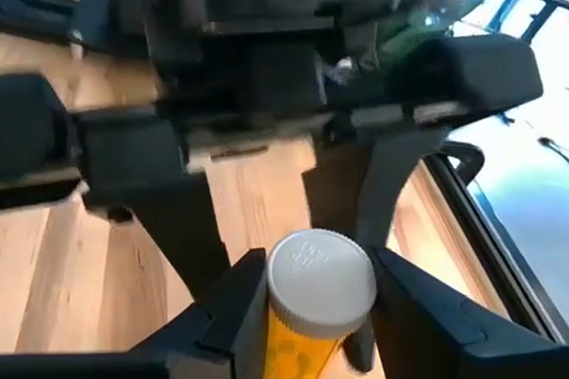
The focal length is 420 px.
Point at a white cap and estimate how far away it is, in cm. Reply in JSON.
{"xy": [320, 268], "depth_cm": 9.8}
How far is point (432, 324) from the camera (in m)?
0.067
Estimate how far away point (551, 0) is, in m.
2.398
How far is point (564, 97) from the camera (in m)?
3.507
